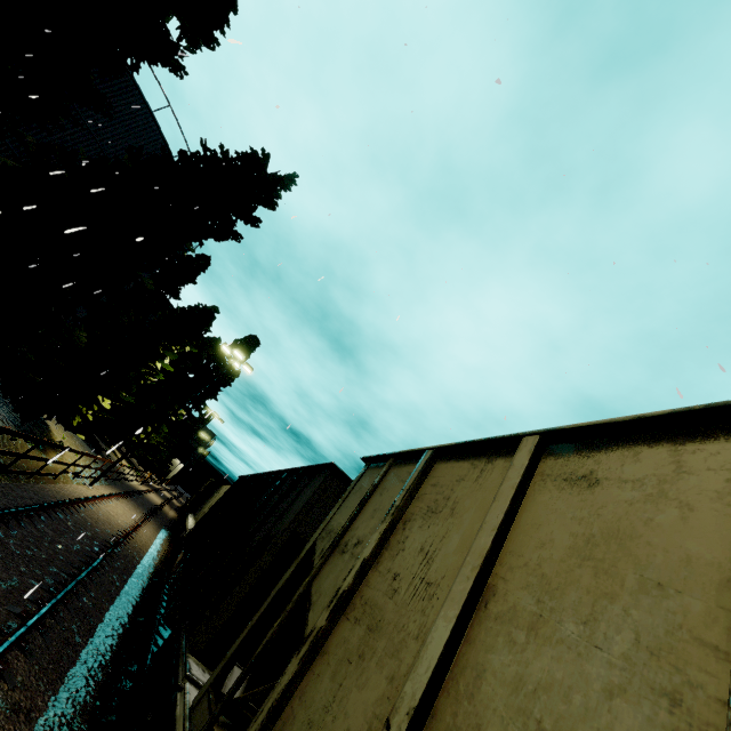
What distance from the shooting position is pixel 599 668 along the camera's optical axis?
1261 mm

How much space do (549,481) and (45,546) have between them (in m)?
11.0

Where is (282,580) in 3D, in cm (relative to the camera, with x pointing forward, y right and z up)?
(385, -87, -227)

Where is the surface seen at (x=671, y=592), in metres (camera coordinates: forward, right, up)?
(1.27, 1.06, -0.79)

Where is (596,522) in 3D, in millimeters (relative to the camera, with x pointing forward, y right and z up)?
(1679, 1062, -721)

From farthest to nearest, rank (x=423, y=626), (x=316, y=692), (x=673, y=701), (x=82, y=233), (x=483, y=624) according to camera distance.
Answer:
(x=82, y=233), (x=316, y=692), (x=423, y=626), (x=483, y=624), (x=673, y=701)

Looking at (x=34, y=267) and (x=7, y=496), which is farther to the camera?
(x=34, y=267)

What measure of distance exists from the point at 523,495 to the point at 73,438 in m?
27.3

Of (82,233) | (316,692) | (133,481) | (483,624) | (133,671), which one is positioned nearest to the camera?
(483,624)

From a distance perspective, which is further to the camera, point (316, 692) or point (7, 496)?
point (7, 496)

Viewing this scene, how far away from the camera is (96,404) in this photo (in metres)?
16.9

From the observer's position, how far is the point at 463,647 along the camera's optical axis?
1712 millimetres

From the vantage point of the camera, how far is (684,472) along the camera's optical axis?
61.0 inches

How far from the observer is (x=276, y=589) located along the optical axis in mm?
3785

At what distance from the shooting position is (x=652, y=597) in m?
1.30

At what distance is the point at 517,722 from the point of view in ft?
4.33

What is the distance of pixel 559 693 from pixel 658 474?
3.21ft

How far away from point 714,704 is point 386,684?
4.62ft

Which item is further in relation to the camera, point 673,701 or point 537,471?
point 537,471

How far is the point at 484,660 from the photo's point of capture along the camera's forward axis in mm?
1584

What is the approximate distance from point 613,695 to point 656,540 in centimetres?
56

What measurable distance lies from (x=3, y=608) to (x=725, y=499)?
27.8 ft

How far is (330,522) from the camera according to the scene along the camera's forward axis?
13.5 feet
